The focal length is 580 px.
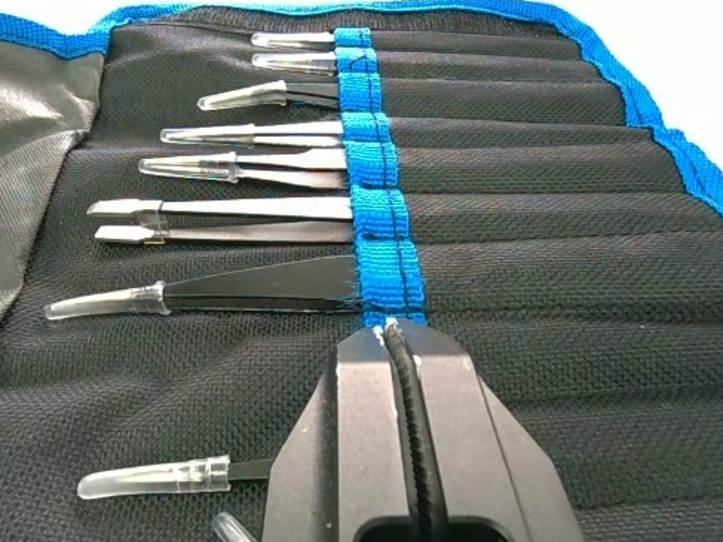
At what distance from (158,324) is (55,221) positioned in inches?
1.77

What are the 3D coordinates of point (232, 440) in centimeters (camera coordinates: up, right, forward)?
(-3.0, -2.3, 10.0)

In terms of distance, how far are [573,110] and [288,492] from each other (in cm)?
16.1

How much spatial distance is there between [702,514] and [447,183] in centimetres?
9.0

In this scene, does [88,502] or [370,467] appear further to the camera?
[88,502]

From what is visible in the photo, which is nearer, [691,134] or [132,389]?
[132,389]

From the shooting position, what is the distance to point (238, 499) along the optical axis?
95 mm

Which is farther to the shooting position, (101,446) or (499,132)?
(499,132)

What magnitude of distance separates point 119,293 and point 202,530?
54 mm

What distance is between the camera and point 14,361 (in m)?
0.112

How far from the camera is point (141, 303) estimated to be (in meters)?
0.120

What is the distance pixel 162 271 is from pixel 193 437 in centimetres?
4.4

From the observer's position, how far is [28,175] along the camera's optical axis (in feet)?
0.479

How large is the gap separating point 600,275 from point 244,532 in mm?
91

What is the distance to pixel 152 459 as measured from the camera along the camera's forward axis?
0.098 meters

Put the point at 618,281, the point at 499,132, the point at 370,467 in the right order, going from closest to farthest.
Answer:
the point at 370,467 < the point at 618,281 < the point at 499,132

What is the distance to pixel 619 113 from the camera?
0.183m

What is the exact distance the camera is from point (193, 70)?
0.184m

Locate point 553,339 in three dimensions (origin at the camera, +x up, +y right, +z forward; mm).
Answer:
(-14, 37, 116)

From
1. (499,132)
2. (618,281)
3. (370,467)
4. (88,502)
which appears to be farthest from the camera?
(499,132)

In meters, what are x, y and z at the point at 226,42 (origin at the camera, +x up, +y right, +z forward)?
(0.076, -0.045, 0.196)

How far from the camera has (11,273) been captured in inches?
4.97

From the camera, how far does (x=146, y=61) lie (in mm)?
186
